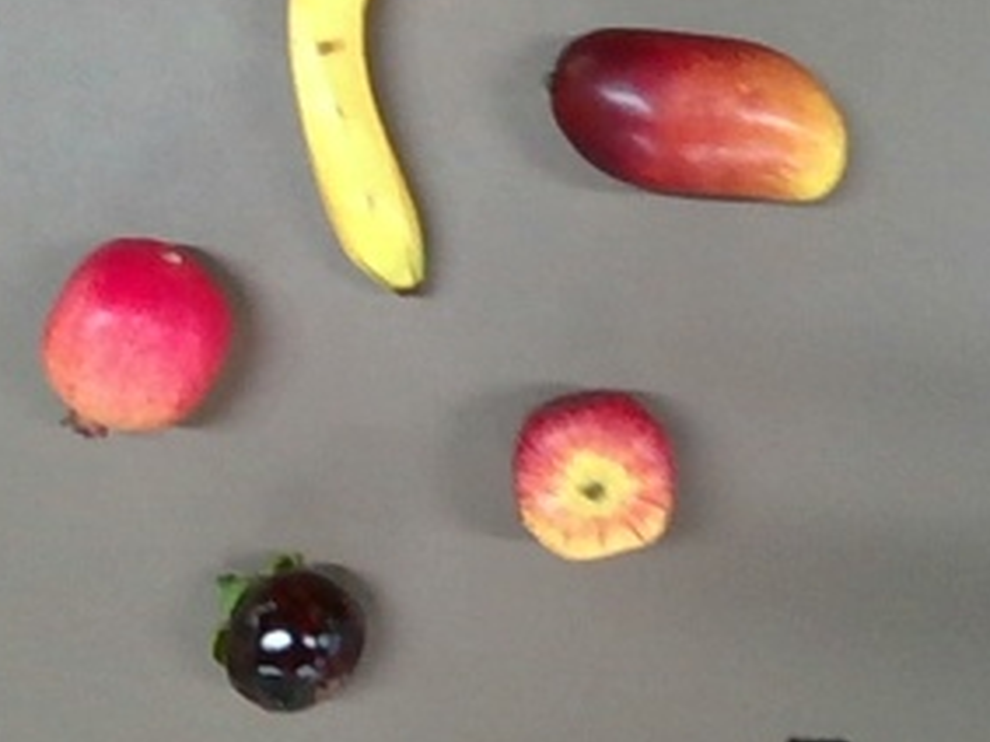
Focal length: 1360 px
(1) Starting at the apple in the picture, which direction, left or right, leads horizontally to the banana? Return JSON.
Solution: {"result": "left"}
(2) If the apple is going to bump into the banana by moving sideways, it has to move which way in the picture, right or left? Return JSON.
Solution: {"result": "left"}
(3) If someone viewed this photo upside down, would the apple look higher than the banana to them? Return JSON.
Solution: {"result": "yes"}
